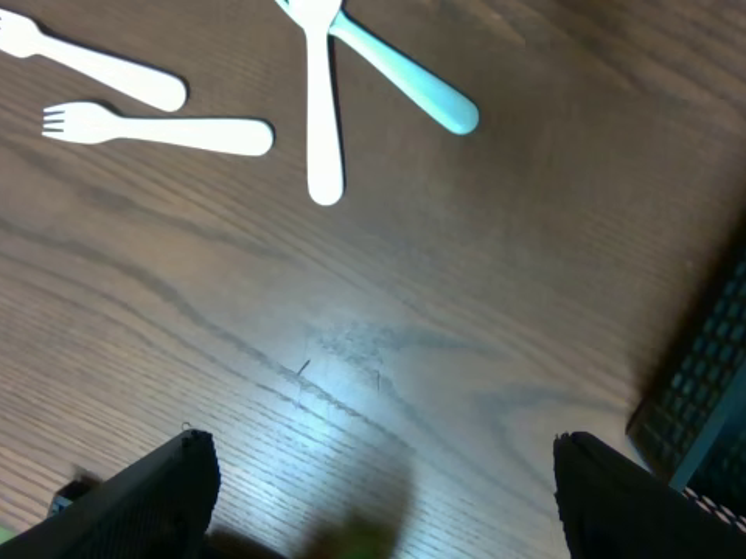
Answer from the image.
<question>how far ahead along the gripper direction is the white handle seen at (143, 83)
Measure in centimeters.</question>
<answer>28.3 centimeters</answer>
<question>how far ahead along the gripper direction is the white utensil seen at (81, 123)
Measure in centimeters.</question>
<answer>27.7 centimeters</answer>
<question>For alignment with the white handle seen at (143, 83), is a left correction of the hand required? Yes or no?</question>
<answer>yes</answer>
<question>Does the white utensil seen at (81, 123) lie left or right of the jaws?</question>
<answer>left</answer>
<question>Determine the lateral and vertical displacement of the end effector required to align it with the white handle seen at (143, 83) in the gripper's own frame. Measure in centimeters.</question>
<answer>left: 15.5 centimeters, then up: 4.4 centimeters</answer>
